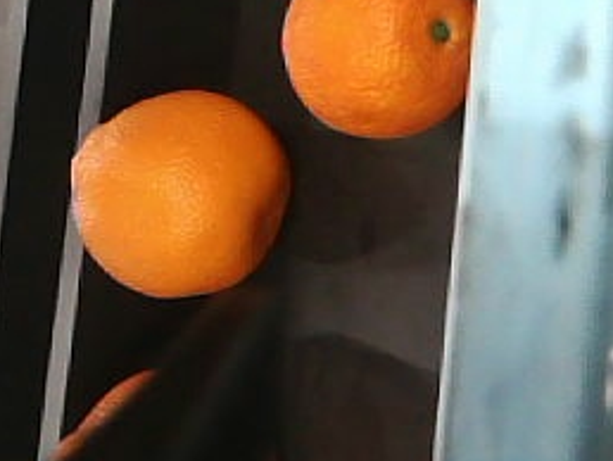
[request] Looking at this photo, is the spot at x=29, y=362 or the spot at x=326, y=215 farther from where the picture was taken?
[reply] The spot at x=29, y=362
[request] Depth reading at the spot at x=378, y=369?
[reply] ~50.1cm
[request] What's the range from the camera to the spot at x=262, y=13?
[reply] ~58.3cm
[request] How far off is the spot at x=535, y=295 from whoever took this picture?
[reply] ~8.9cm
